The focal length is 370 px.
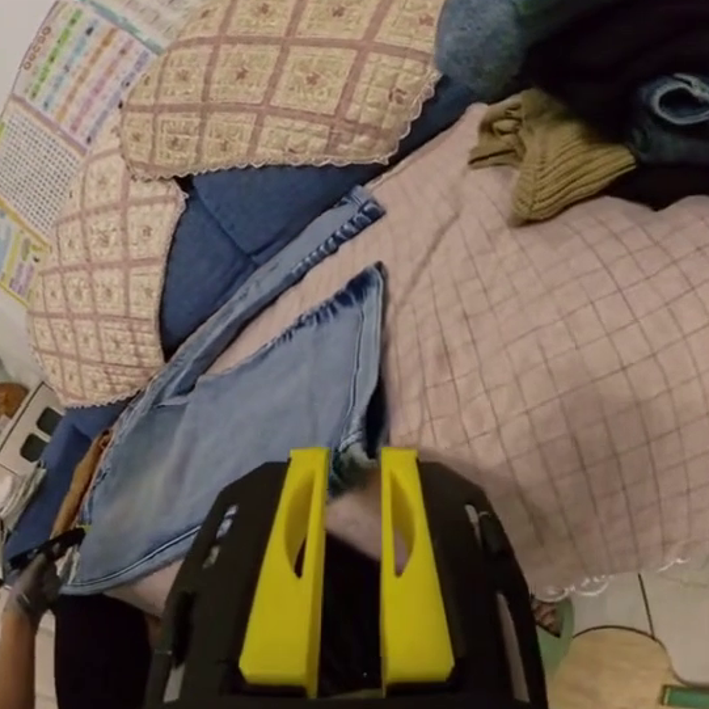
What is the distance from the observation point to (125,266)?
2.680 ft

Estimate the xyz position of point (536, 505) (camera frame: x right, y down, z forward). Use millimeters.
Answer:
(94, 73, 163)

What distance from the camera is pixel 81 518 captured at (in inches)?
25.45

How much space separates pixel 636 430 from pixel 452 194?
0.297 m

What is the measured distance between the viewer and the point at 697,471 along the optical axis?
126 millimetres

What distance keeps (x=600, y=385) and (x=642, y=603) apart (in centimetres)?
53.7

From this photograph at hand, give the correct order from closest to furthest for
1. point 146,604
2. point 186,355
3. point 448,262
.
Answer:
point 448,262 < point 146,604 < point 186,355

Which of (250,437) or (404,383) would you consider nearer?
(404,383)

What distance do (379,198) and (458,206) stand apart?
217 mm

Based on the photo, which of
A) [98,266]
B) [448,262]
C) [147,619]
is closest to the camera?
[448,262]

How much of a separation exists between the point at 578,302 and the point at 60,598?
80.8 centimetres

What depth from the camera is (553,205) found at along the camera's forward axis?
0.219m

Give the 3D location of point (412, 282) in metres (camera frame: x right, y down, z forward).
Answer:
(0.043, -0.056, 0.284)

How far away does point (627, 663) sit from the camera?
321mm

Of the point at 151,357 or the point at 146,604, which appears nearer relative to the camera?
the point at 146,604

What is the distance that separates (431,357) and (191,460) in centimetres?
27.5

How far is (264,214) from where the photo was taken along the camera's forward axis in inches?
27.60

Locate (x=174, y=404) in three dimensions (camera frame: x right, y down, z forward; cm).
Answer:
(-26.0, 6.1, 49.8)

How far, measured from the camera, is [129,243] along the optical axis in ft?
2.620

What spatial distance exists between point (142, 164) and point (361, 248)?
2.220ft

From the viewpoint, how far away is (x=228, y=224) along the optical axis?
2.514 ft

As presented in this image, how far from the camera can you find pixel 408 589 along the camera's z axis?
0.064m
